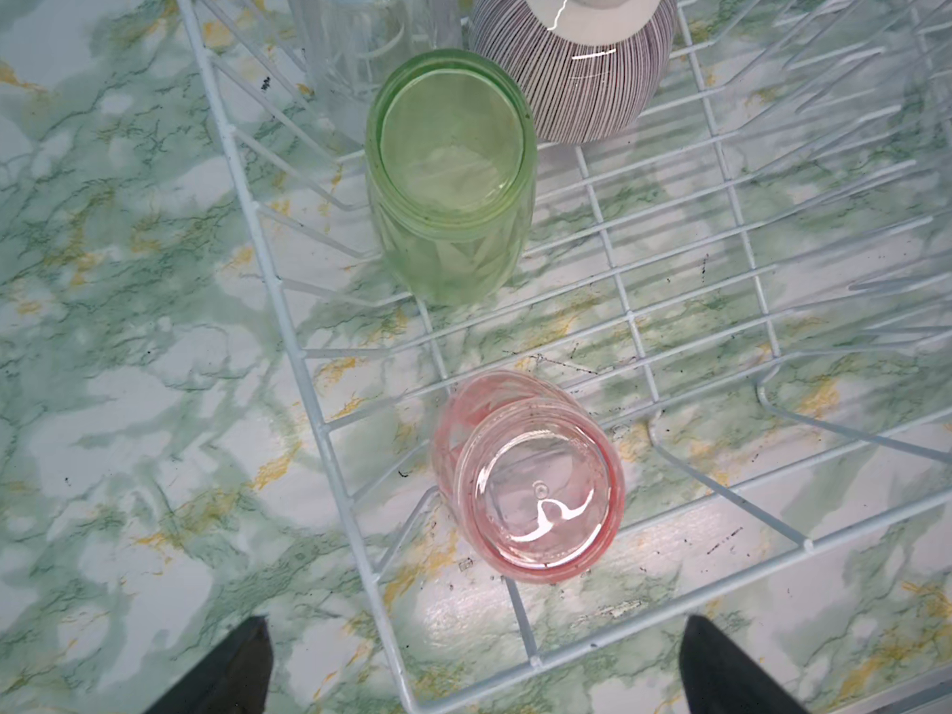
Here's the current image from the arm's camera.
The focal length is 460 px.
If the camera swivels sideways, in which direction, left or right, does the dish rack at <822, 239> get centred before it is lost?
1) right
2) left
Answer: 1) right
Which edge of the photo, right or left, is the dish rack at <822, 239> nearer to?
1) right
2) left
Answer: 1) right
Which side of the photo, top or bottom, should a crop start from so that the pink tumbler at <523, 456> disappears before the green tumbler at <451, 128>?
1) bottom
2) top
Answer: 1) bottom
